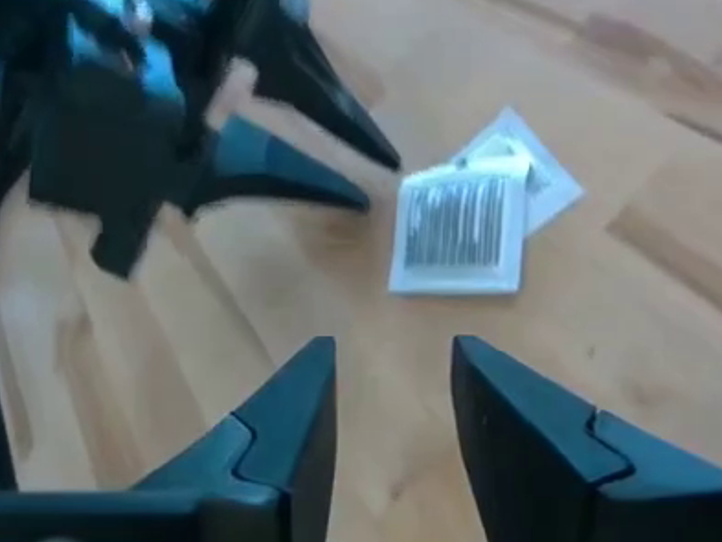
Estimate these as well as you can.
The distance between the lens and the surface at x=713, y=296 is 18.1 cm.
The distance between the lens and the surface at x=518, y=333 is 21.1 cm.
The distance between the lens and the surface at x=425, y=289 is 23.8 cm.
The distance between the lens and the surface at x=645, y=425 is 18.0 cm.
